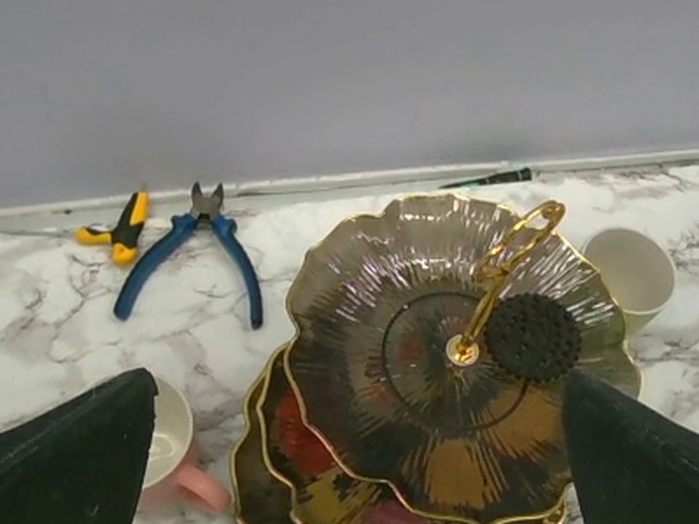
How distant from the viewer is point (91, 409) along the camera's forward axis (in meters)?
0.121

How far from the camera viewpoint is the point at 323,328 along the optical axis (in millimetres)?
319

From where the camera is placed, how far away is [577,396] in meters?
0.135

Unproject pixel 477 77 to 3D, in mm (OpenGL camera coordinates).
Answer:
(114, 163, -613)

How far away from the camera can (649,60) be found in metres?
0.629

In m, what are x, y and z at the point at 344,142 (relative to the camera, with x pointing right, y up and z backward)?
(-0.004, 0.111, -0.654)

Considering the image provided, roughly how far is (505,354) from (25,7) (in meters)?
0.397

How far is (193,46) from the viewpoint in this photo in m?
0.533

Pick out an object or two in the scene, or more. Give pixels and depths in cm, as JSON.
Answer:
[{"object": "dark cookie", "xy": [531, 337], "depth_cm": 34.1}]

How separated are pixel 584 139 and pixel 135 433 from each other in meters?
0.661

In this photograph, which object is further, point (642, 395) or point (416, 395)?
point (642, 395)

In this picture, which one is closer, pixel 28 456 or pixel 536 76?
pixel 28 456

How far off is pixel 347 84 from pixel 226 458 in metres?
0.324

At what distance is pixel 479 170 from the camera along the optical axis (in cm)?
71.1

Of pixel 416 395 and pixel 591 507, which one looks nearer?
pixel 591 507

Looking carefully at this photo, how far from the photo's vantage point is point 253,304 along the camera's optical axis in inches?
23.36

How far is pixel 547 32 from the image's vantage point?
58.0 centimetres

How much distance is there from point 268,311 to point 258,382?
0.092 metres
